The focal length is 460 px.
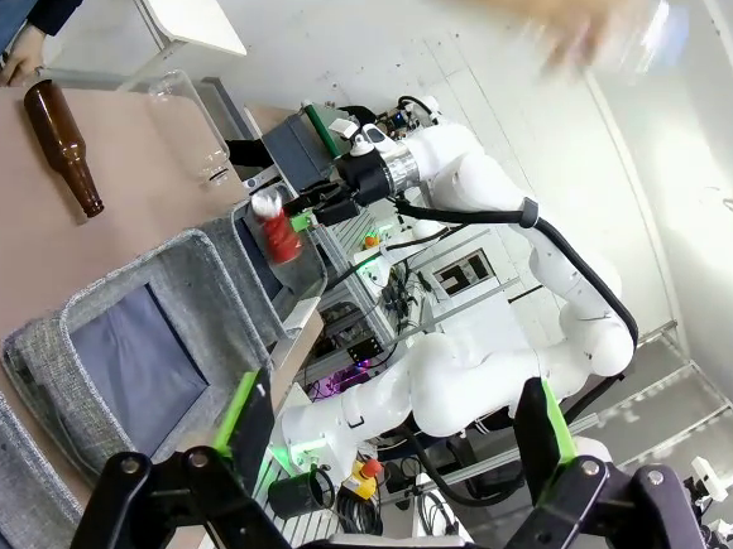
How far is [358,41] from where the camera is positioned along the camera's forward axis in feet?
8.600

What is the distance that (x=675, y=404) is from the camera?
250.5 centimetres

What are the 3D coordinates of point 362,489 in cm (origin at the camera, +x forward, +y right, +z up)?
(100.6, -1.0, -50.8)

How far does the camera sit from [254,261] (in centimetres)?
86.5

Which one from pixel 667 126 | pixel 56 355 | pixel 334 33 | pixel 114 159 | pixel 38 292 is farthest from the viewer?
pixel 334 33

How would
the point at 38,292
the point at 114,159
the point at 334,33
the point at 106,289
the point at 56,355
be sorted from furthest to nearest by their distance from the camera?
the point at 334,33 → the point at 114,159 → the point at 106,289 → the point at 38,292 → the point at 56,355

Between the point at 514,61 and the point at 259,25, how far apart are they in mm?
1643

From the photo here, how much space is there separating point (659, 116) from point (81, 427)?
9.117 ft

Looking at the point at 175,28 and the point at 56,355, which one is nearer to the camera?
the point at 56,355

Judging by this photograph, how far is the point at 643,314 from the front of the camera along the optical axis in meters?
3.033

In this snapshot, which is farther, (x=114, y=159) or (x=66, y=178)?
(x=114, y=159)

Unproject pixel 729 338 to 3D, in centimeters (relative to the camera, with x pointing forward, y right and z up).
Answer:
(216.2, 222.2, -39.4)

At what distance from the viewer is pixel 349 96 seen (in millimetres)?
2784

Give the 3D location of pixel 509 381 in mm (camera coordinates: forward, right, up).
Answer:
(771, 254, -190)

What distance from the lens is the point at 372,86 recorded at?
107.76 inches

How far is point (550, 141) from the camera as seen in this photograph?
2.713 m

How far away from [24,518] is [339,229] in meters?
1.934

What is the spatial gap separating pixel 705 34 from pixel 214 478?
2.271 metres

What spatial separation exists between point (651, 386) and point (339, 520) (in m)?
2.782

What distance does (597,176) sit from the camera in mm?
2731

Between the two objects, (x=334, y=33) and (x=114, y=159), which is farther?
(x=334, y=33)

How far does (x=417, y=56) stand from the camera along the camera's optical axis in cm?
262.6

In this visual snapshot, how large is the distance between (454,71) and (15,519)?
2920 millimetres
